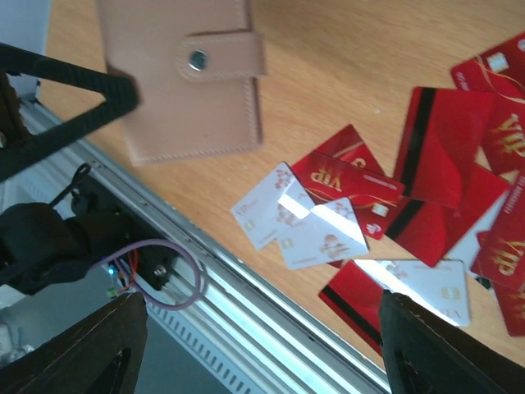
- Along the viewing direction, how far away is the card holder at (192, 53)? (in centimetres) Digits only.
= 16.1
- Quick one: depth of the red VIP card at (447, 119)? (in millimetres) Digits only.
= 239
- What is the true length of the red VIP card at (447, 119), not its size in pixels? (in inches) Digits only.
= 3.4
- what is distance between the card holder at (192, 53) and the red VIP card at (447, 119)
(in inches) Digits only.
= 7.5
